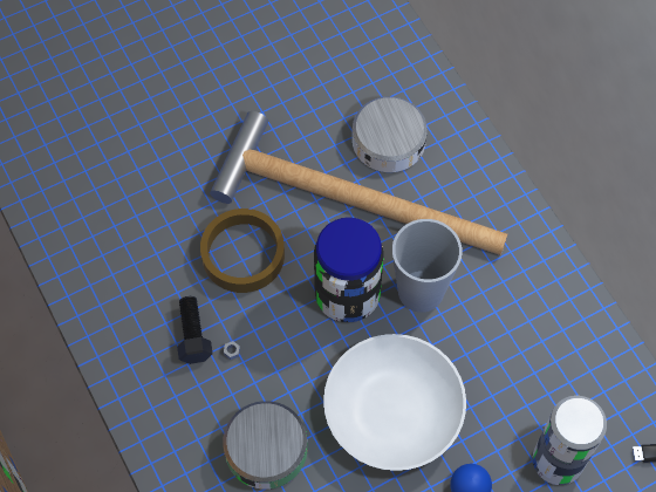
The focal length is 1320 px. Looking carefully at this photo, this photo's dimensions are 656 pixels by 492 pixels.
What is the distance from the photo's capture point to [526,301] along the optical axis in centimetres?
143.3

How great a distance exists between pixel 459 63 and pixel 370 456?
1233mm

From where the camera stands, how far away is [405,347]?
1.386 m

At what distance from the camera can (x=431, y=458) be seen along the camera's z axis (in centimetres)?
132.4

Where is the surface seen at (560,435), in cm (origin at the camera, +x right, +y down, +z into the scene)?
(21.8, 17.7, 123.1)

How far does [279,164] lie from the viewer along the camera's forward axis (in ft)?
4.849

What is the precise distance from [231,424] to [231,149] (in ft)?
1.077

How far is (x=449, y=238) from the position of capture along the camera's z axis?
53.69 inches

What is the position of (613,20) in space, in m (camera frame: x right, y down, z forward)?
(0.396, -0.313, 1.816)

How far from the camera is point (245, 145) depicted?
1.488 m

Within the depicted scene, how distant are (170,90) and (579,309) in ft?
1.762

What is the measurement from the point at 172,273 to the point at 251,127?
191 mm

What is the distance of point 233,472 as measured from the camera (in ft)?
4.388

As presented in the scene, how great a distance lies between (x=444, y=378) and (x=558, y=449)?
16.7 cm

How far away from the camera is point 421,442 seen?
135.9 cm

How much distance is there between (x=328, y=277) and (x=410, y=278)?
0.083 meters

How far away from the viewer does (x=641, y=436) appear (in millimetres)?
1368

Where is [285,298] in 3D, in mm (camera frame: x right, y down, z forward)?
(-47, 57, 1436)
